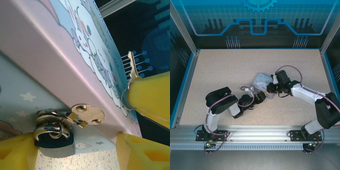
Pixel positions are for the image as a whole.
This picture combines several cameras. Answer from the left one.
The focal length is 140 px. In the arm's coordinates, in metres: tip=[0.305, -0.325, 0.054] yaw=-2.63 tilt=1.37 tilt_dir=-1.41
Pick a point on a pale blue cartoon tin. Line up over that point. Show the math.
Pale blue cartoon tin: pixel (50, 55)
Going straight down, the gripper lands at: (77, 140)
Offset right in the picture ≈ -0.060 m
Offset up in the picture ≈ 0.006 m
Picture right, in the arm's axes = (cos(yaw), sin(yaw)) = (cos(-2.63), sin(-2.63)) = (-0.872, -0.490)
Picture up, in the arm's axes = (-sin(yaw), cos(yaw)) = (0.490, -0.872)
Move = offset right · picture right + offset up · picture up = -0.060 · (-0.872, -0.490) + 0.006 · (0.490, -0.872) = (0.055, 0.024) m
Goal = tip + move = (0.305, -0.325) + (0.055, 0.024) = (0.360, -0.301) m
Length of the move = √(0.055² + 0.024²) = 0.060 m
Lined up before moving (within 0.02 m)? 0.060 ≥ 0.02, so no
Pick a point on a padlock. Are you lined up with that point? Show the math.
Padlock: pixel (55, 141)
Going straight down, the gripper lands at: (77, 140)
Offset right in the picture ≈ -0.014 m
Offset up in the picture ≈ -0.003 m
Picture right, in the arm's axes = (cos(yaw), sin(yaw)) = (cos(-2.63), sin(-2.63)) = (-0.872, -0.490)
Picture up, in the arm's axes = (-sin(yaw), cos(yaw)) = (0.490, -0.872)
Move = offset right · picture right + offset up · picture up = -0.014 · (-0.872, -0.490) + (-0.003) · (0.490, -0.872) = (0.011, 0.009) m
Goal = tip + move = (0.305, -0.325) + (0.011, 0.009) = (0.316, -0.316) m
Length of the move = √(0.011² + 0.009²) = 0.014 m
Lined up (within 0.02 m)? 0.014 < 0.02, so yes
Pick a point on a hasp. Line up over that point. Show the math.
Hasp: pixel (87, 114)
Going straight down, the gripper lands at: (77, 140)
Offset right in the picture ≈ -0.022 m, ignoring height (the point only appears right of the landing spot because of the viewpoint)
Offset up in the picture ≈ 0.003 m
Picture right, in the arm's axes = (cos(yaw), sin(yaw)) = (cos(-2.63), sin(-2.63)) = (-0.872, -0.490)
Picture up, in the arm's axes = (-sin(yaw), cos(yaw)) = (0.490, -0.872)
Move = offset right · picture right + offset up · picture up = -0.022 · (-0.872, -0.490) + 0.003 · (0.490, -0.872) = (0.021, 0.008) m
Goal = tip + move = (0.305, -0.325) + (0.021, 0.008) = (0.326, -0.317) m
Length of the move = √(0.021² + 0.008²) = 0.022 m
Lined up before moving (within 0.02 m)? 0.022 ≥ 0.02, so no
